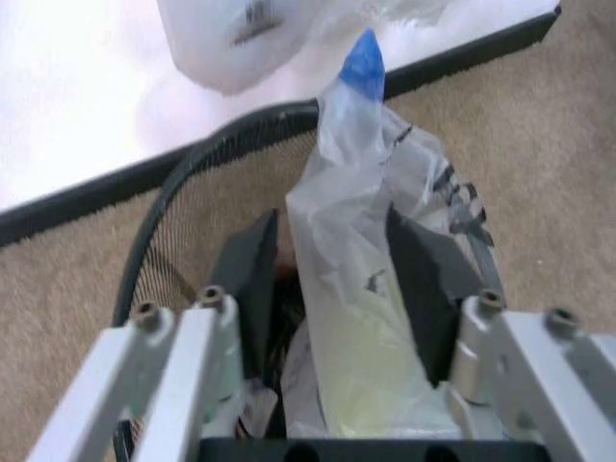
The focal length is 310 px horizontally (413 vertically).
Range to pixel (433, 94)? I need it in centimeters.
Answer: about 58.1 cm
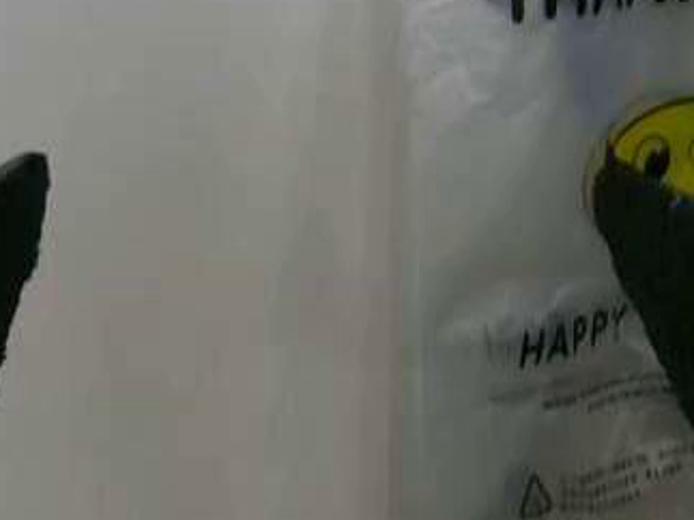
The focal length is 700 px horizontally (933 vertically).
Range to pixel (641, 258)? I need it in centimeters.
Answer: about 12.3 cm
